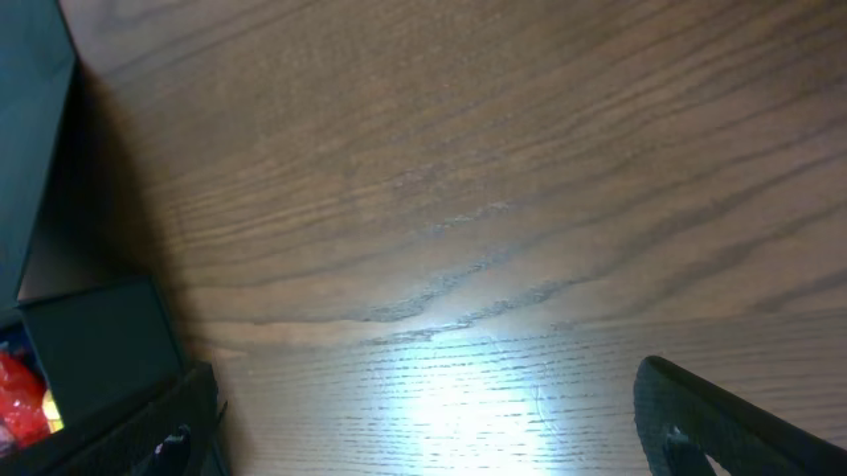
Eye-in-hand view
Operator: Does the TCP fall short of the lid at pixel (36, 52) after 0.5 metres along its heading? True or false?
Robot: false
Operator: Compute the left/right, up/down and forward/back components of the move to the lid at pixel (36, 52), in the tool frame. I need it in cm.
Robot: left 29.3 centimetres, up 6.4 centimetres, forward 27.8 centimetres
